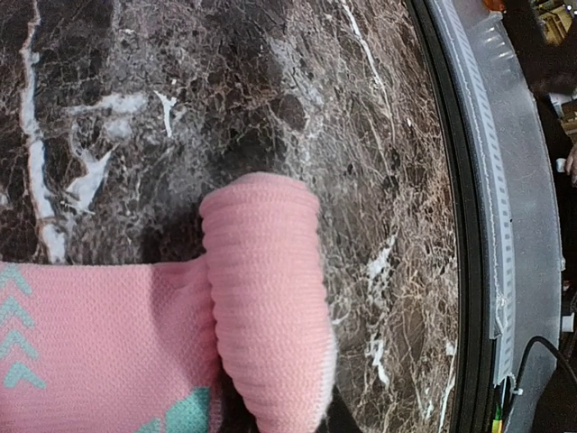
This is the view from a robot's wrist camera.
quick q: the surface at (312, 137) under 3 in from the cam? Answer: nope
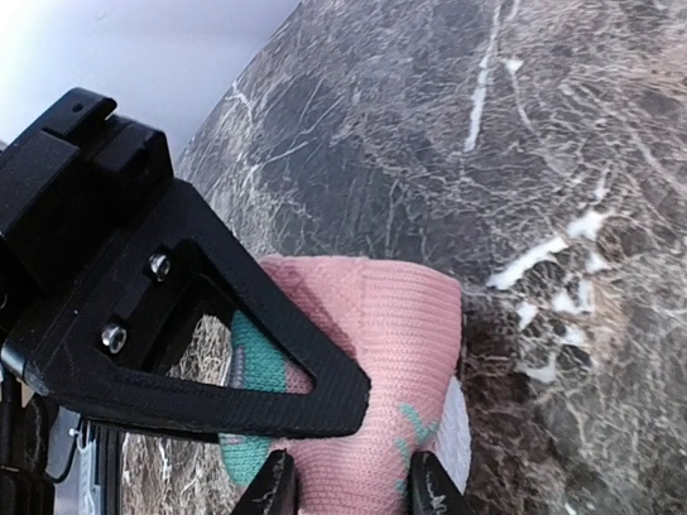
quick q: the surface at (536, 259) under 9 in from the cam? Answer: yep
